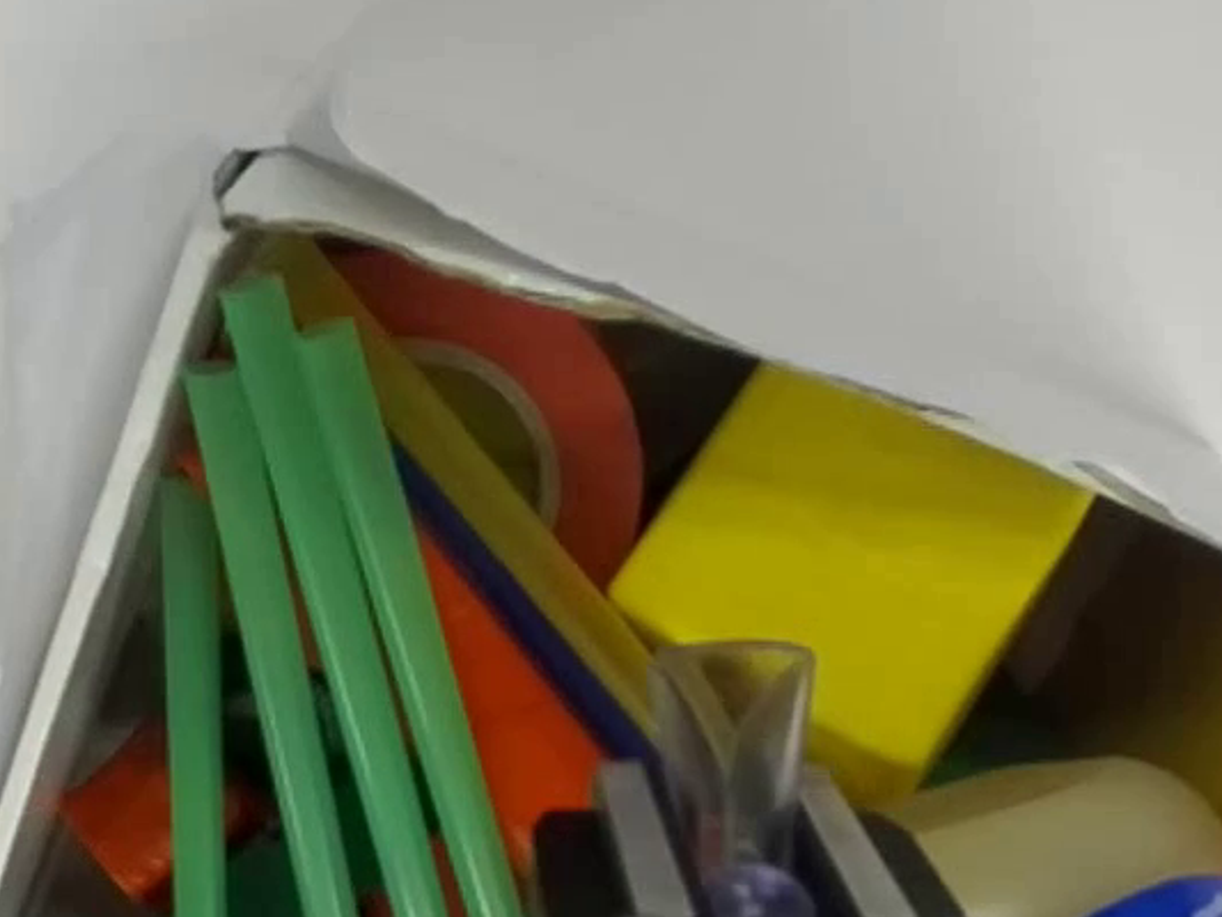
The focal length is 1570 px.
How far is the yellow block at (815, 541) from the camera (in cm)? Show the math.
Real span ≈ 5.0 cm
Endpoints: (694, 460), (998, 663)
Span in pixels = √((998 − 694)² + (663 − 460)²) = 366 px
Depth = focal length × real span ÷ span in pixels = 1570 × 5.0 ÷ 366 = 21.4 cm
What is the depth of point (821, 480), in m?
0.219
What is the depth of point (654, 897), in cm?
13.9
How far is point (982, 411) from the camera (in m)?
0.195
